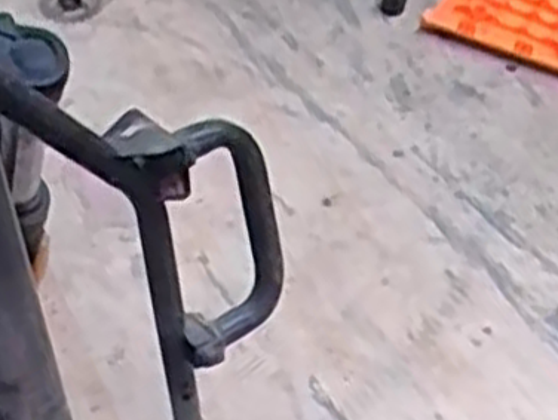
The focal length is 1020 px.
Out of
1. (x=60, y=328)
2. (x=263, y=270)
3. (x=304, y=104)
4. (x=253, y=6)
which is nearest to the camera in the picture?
(x=263, y=270)

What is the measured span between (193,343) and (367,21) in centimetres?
92.0

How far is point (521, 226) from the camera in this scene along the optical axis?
1.20 m

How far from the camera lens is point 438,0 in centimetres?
149.7

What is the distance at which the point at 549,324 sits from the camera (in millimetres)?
1103

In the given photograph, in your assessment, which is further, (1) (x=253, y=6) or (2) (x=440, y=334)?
(1) (x=253, y=6)

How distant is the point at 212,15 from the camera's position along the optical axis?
1.46 metres

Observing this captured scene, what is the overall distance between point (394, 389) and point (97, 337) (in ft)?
0.99

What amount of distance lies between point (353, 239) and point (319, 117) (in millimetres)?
205

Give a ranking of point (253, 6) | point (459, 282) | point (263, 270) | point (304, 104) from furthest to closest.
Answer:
point (253, 6)
point (304, 104)
point (459, 282)
point (263, 270)

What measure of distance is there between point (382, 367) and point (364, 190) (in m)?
0.25

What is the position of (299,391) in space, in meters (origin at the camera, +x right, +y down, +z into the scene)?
(0.020, 0.181, 1.010)

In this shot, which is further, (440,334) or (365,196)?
(365,196)

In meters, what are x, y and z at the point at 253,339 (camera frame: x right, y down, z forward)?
(-0.027, 0.135, 1.058)

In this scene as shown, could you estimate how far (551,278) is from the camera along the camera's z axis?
1152 mm

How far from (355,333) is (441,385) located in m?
0.10

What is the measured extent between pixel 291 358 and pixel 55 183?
34.2 centimetres

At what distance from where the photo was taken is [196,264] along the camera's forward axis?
112.5cm

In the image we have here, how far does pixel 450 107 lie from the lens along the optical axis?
4.378ft

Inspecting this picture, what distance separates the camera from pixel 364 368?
103.4 cm

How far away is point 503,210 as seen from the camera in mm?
1213

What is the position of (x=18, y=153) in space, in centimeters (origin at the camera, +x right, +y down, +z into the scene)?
(-15.5, -3.4, 59.8)

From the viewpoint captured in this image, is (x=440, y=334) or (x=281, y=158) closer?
(x=440, y=334)
